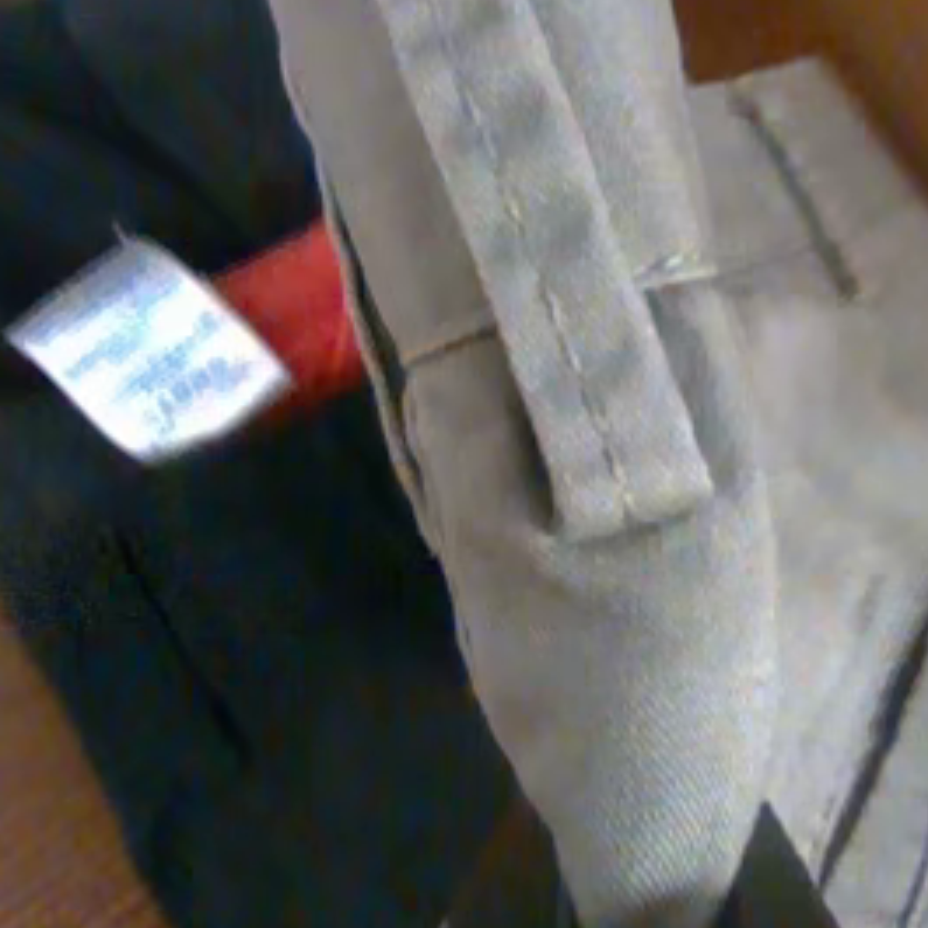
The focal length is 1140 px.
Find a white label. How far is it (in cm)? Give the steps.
Location: (138, 337)
Opposite edges: (75, 278), (226, 429)
Size in the image = sqrt((226 - 75)^2 + (429 - 278)^2) = 214 px
True size: about 4.0 cm
Distance from the camera = focal length * true size / size in the image = 1140 * 4.0 / 214 = 21.3 cm
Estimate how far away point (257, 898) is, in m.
0.213
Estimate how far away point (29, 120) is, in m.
0.248
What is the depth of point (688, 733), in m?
0.085
